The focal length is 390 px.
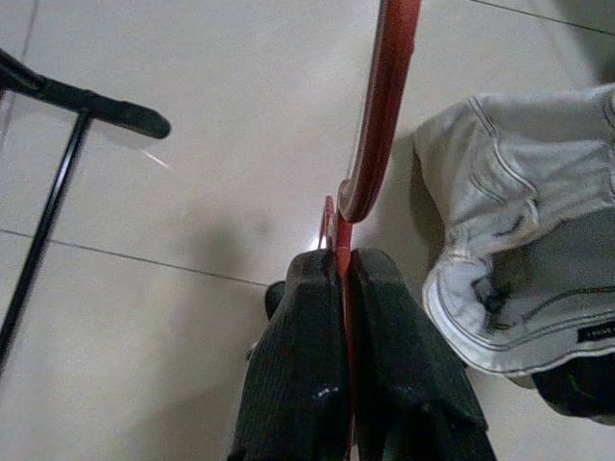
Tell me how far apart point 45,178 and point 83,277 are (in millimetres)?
171

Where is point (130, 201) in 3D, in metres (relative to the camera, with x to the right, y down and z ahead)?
(-0.289, -0.044, 0.624)

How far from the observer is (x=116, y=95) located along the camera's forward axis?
0.623 m

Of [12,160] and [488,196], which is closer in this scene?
[488,196]

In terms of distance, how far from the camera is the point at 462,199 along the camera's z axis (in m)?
0.431

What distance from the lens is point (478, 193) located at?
41.6 cm

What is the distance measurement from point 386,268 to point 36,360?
0.732 m

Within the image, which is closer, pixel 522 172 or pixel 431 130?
pixel 522 172

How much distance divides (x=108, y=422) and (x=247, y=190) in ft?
1.432

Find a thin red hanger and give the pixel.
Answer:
(380, 114)

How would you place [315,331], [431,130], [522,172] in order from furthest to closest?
[431,130], [522,172], [315,331]

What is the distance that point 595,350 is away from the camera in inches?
12.22

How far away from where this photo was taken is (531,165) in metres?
0.371

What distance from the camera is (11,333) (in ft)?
2.011

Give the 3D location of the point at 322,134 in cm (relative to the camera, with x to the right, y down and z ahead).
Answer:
(1.9, -15.4, 63.8)

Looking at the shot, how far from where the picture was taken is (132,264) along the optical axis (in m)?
0.629

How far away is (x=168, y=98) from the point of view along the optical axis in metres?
0.625

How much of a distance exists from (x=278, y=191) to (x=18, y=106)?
439mm
